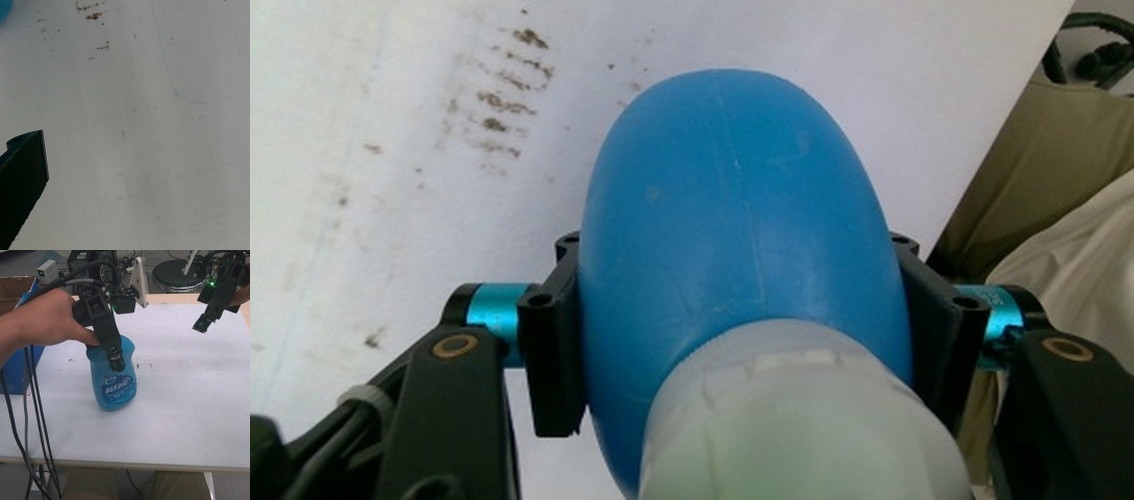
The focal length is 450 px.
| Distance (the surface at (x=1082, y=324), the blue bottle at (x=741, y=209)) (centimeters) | 39 |
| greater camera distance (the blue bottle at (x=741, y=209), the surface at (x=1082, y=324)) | surface at (x=1082, y=324) |
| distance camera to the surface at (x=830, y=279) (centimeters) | 8 |
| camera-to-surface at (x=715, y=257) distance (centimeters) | 8 |
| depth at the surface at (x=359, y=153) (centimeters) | 22 |
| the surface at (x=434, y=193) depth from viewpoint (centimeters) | 23 |
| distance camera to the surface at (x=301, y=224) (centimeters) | 23 |
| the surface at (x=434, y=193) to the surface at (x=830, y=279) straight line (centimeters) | 22 |
